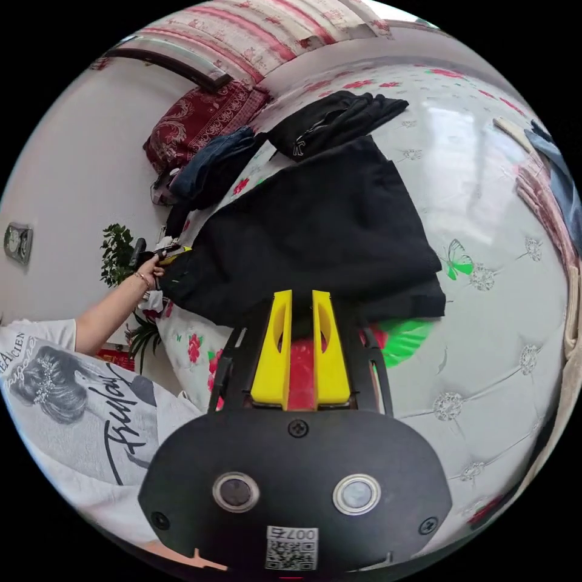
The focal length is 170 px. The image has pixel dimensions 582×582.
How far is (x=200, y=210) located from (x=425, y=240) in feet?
3.17

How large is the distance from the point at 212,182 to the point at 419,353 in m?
0.81

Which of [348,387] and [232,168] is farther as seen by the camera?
[232,168]

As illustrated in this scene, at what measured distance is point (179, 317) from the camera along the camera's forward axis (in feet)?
1.94

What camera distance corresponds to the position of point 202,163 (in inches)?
18.29

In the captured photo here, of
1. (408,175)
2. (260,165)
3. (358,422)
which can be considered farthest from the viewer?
(260,165)

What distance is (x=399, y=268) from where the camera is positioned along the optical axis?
17.1cm

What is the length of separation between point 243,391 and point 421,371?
0.20m

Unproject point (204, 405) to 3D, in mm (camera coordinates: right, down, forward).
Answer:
(-238, 300, 376)

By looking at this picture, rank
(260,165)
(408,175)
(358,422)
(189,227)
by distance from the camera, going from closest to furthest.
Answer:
(358,422), (408,175), (260,165), (189,227)

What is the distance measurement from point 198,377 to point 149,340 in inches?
62.73

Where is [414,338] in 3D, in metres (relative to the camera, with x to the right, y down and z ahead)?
(0.150, 0.051, 0.168)

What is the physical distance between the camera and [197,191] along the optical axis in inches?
20.32

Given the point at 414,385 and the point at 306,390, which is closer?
the point at 414,385

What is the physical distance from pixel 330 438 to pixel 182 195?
766mm

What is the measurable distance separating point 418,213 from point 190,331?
0.67m

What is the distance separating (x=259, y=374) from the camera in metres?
0.07

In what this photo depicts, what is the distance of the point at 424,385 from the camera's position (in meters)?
0.14

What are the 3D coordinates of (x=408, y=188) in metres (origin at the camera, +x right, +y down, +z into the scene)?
(0.199, -0.179, 0.207)

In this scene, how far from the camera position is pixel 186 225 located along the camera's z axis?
899 mm

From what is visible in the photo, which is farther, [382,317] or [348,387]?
[382,317]

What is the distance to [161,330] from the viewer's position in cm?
72.6

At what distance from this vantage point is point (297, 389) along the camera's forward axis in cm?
23.8
